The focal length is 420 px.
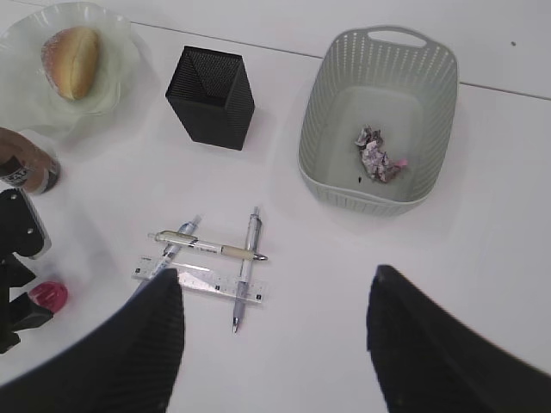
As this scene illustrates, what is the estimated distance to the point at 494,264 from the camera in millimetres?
484

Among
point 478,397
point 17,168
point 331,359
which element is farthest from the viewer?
point 17,168

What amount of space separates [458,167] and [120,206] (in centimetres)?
43.4

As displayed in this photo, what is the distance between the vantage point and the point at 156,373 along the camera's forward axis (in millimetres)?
95

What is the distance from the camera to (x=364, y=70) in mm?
558

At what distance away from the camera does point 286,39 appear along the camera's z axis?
24.61 inches

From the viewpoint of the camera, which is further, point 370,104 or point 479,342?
point 370,104

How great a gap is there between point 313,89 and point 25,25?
432 millimetres

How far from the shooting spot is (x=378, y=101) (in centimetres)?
57.3

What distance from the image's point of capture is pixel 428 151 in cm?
51.1

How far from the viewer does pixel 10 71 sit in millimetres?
599

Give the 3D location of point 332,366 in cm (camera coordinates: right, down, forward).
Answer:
(6.0, 19.2, 46.2)

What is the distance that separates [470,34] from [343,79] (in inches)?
7.78

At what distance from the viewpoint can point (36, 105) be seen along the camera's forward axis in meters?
0.61

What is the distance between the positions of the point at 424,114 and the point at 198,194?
0.31 m

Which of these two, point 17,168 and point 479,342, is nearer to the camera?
point 479,342

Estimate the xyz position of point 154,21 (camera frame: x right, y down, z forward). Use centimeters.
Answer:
(-19.1, -26.3, 66.1)
